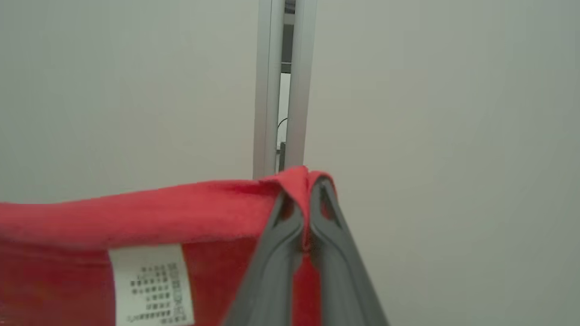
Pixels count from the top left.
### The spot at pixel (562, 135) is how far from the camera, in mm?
About 412 mm.

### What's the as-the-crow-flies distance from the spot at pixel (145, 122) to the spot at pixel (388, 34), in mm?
About 431 mm.

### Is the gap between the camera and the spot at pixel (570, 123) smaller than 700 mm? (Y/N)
Y.

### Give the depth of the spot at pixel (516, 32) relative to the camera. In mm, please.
About 410 mm.

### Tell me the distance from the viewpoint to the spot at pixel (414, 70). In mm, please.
About 448 mm.

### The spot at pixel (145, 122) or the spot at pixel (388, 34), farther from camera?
The spot at pixel (145, 122).

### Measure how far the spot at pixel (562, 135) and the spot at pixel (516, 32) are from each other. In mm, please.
About 167 mm.

